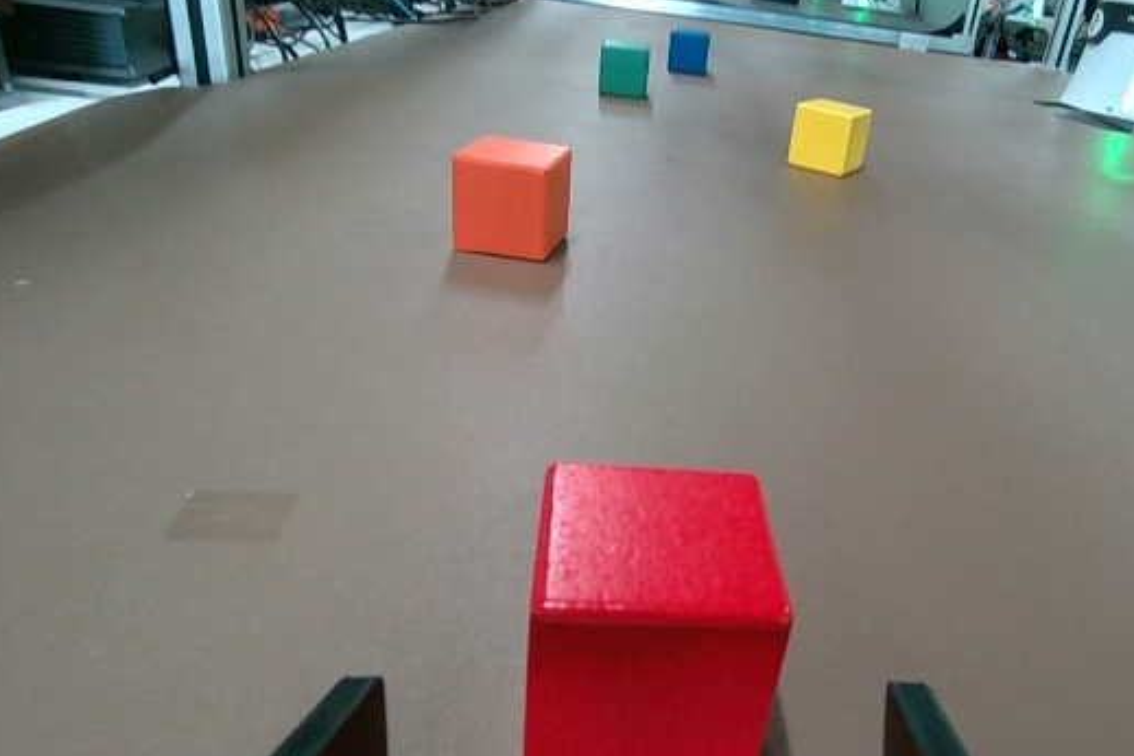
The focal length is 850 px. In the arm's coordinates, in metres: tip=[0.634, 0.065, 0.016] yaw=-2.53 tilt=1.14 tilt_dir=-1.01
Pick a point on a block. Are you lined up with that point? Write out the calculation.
Block: pixel (663, 601)
Where the gripper would land if it went straight down: (637, 700)
Offset right in the picture ≈ 0.003 m
Offset up in the picture ≈ 0.004 m
Picture right, in the arm's axes = (cos(yaw), sin(yaw)) = (cos(-2.53), sin(-2.53)) = (-0.819, -0.574)
Picture up, in the arm's axes = (-sin(yaw), cos(yaw)) = (0.574, -0.819)
Move = offset right · picture right + offset up · picture up = 0.003 · (-0.819, -0.574) + 0.004 · (0.574, -0.819) = (0.000, -0.005) m
New position = tip + move = (0.634, 0.065) + (0.000, -0.005) = (0.634, 0.060) m
Distance to move = √(0.000² + (-0.005)²) = 0.005 m
Lined up (within 0.02 m)? 0.005 < 0.02, so yes
